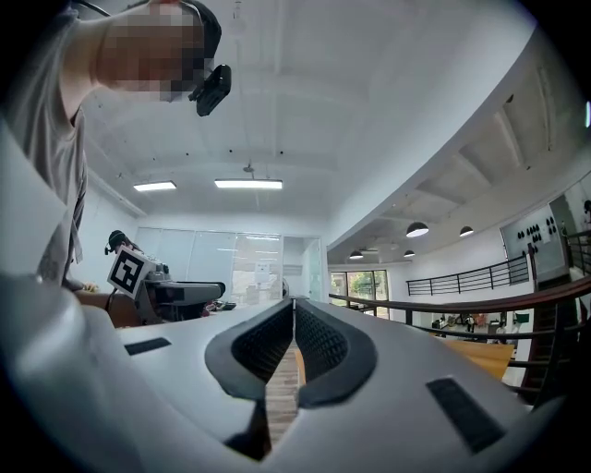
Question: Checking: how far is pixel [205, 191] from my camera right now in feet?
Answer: 11.2 feet

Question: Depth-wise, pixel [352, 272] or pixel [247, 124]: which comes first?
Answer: pixel [247, 124]

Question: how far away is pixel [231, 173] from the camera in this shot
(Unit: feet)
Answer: 9.9 feet

